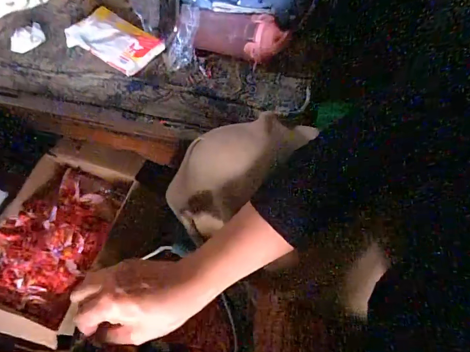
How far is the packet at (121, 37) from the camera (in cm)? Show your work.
Edge pixels: (77, 22), (149, 64)
Physical size ≈ 15.9 cm
Apparent size = √((149 − 77)² + (64 − 22)²) = 83 px
Focal length ≈ 360 px
Distance from the camera = focal length × physical size ÷ apparent size = 360 × 15.9 ÷ 83 = 69.0 cm
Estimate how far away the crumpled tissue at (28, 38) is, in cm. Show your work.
Edge pixels: (10, 48), (44, 32)
Physical size ≈ 7.8 cm
Apparent size = √((44 − 10)² + (48 − 32)²) = 38 px
Distance from the camera = focal length × physical size ÷ apparent size = 360 × 7.8 ÷ 38 = 73.9 cm
